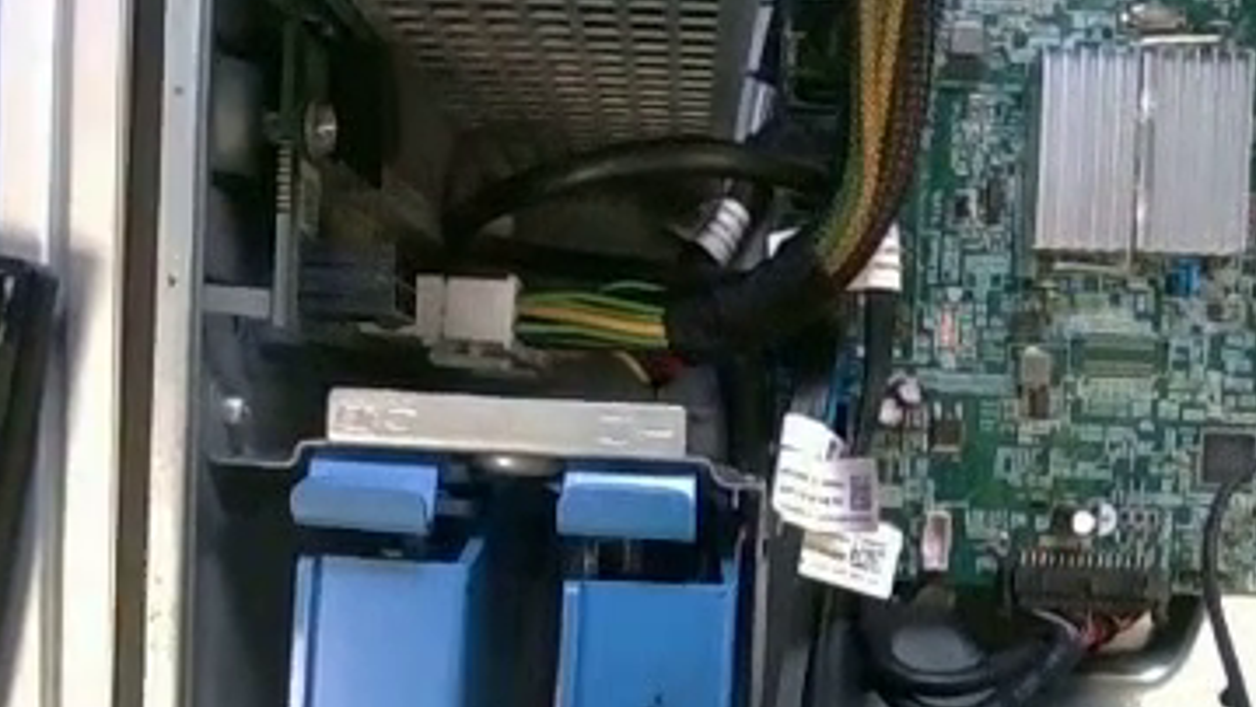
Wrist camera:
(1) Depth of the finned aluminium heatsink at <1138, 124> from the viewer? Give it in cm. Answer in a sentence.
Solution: From the viewpoint of this photo, the finned aluminium heatsink at <1138, 124> is 28.9 cm away.
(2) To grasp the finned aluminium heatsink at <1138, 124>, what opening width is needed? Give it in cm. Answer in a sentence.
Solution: The physical width of the finned aluminium heatsink at <1138, 124> comes out to 4.4 cm.
